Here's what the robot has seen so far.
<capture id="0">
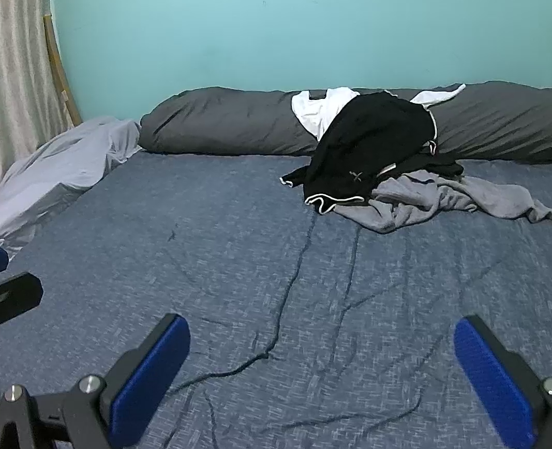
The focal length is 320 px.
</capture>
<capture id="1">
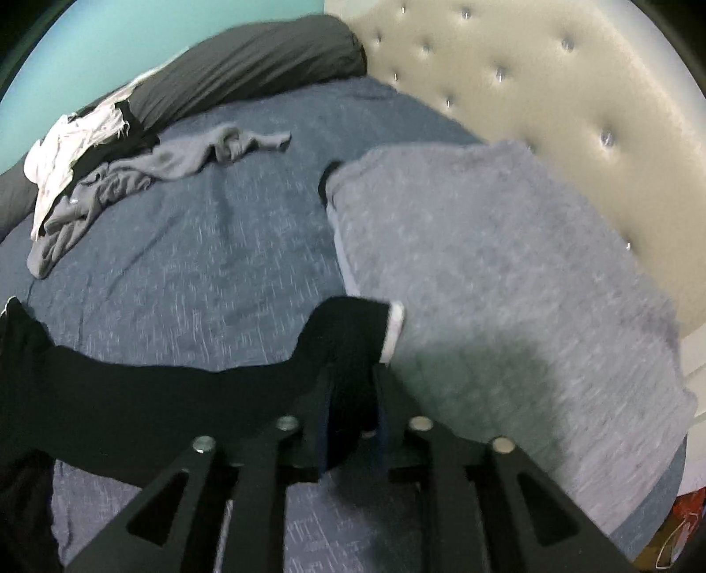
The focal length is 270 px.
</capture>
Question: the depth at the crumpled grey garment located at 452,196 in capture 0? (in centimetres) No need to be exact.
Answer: about 70 cm

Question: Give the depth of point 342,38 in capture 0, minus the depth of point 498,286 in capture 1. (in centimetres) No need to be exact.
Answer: 99 cm

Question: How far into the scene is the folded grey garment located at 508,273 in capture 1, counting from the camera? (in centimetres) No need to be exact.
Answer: about 13 cm

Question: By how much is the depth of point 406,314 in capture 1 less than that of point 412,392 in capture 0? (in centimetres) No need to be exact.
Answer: 24 cm

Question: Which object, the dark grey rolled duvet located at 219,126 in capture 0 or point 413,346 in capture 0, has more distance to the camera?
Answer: the dark grey rolled duvet located at 219,126 in capture 0

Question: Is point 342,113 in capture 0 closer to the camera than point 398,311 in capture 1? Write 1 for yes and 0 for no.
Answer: 0

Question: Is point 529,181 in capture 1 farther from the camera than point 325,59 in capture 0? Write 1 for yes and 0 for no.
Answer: 0

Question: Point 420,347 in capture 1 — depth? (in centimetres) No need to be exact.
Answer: about 12 cm

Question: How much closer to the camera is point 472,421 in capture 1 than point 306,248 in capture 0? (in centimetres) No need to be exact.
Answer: 59 cm

